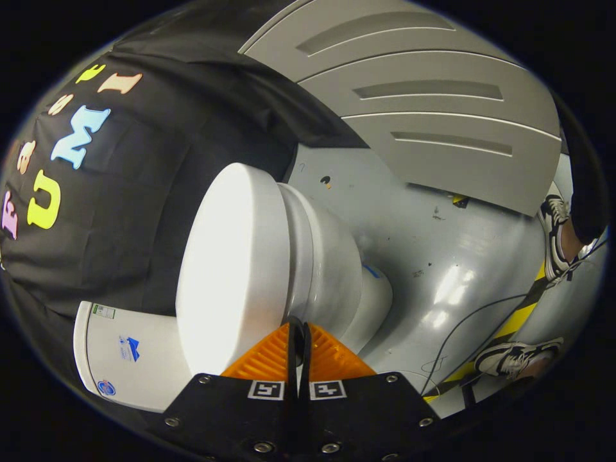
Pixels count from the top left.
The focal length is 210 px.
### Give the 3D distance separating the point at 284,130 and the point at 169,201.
676 mm.

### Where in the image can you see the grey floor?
439,250

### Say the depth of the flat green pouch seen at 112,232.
Not visible.

